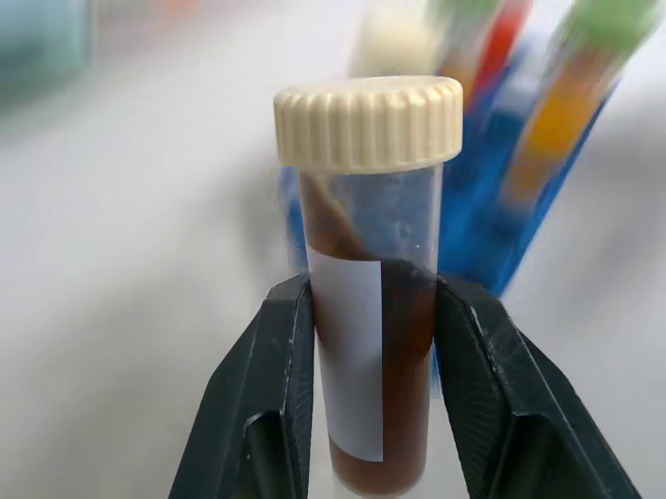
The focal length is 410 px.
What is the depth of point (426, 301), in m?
0.08
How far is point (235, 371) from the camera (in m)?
0.07
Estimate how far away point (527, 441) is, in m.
0.06
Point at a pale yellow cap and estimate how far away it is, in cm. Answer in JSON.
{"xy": [369, 127], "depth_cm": 6.7}
